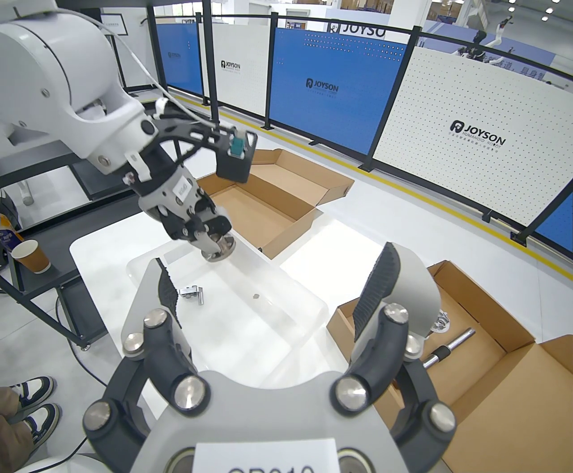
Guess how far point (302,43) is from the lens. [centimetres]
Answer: Roughly 184.9 centimetres.
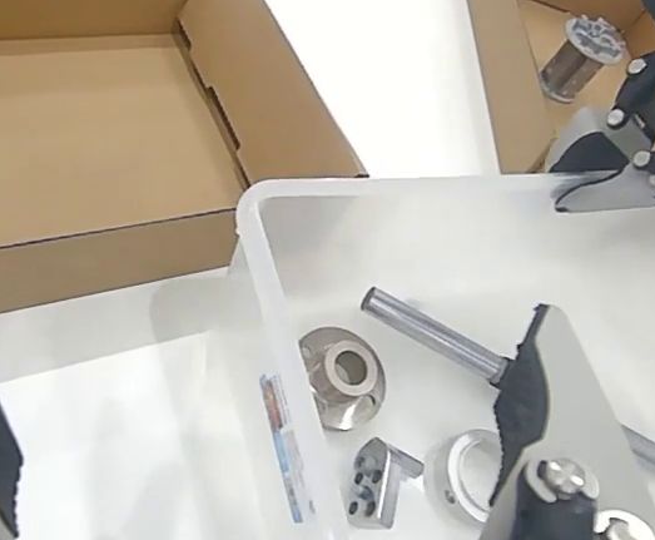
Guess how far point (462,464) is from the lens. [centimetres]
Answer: Roughly 35.1 centimetres.
